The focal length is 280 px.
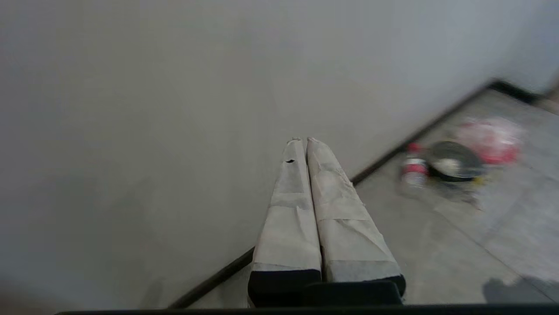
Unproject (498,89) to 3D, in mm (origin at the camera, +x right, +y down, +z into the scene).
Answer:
(1000, -330, 1291)

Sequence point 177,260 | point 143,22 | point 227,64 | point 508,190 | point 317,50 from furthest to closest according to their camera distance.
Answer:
point 508,190 > point 177,260 > point 317,50 > point 227,64 > point 143,22

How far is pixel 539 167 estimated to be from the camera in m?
0.985

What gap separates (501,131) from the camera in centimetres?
96.3

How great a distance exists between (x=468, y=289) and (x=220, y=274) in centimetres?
64.3

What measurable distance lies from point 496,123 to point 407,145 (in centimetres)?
32.0

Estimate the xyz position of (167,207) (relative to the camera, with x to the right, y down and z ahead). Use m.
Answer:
(-0.196, 0.079, 0.499)

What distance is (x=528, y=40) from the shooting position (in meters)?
1.137

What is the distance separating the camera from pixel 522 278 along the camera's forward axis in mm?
739

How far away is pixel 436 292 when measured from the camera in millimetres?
721

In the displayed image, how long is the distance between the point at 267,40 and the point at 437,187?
0.798 meters

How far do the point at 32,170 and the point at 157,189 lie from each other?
6.29 inches

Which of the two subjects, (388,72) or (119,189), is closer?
(119,189)

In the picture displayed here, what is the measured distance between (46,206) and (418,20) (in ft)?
2.449

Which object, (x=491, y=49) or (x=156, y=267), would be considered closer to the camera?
(x=156, y=267)

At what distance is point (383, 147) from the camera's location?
0.935 m

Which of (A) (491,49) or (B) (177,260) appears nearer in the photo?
(B) (177,260)

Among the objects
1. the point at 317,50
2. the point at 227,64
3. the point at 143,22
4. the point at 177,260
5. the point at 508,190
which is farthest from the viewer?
the point at 508,190

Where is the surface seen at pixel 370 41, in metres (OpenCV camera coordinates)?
(0.176, -0.234, 0.549)

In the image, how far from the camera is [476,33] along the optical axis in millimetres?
848

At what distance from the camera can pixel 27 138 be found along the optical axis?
32.0cm

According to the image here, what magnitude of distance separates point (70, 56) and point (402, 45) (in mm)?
615

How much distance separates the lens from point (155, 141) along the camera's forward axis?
1.335 ft
